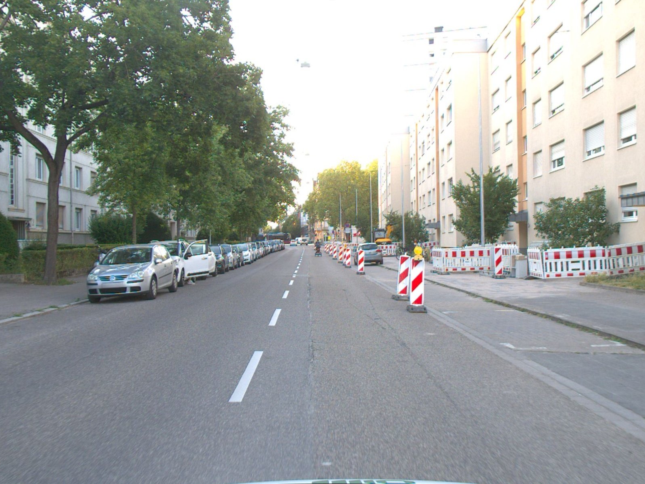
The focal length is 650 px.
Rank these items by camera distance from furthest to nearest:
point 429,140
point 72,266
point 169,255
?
1. point 429,140
2. point 72,266
3. point 169,255

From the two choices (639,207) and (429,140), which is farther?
(429,140)

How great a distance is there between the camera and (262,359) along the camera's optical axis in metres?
8.70

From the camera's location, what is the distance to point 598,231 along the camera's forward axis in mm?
25588

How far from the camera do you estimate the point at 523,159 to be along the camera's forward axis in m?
40.9

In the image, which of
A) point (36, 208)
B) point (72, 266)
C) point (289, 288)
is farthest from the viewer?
point (36, 208)

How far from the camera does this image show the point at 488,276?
26.7m

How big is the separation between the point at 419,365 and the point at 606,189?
21748 millimetres

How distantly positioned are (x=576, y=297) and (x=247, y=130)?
1285 cm

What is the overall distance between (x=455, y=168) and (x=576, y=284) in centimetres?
2957

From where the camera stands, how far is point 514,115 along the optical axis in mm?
41794

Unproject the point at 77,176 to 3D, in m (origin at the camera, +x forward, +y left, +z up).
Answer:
(50.47, 18.96, 4.83)

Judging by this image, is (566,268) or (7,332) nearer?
(7,332)

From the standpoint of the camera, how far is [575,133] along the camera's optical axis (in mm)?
30682

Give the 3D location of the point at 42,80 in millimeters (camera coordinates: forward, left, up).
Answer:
(18821, 8058, 4449)

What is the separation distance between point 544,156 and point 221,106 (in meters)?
21.2

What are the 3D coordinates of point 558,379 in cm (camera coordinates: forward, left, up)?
(743, -270, -150)

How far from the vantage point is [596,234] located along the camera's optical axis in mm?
28332

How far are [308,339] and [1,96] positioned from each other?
605 inches

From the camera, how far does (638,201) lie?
21581mm

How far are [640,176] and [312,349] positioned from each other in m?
19.0

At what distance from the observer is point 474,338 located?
10.7 metres

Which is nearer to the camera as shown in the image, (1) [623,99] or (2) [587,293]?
(2) [587,293]
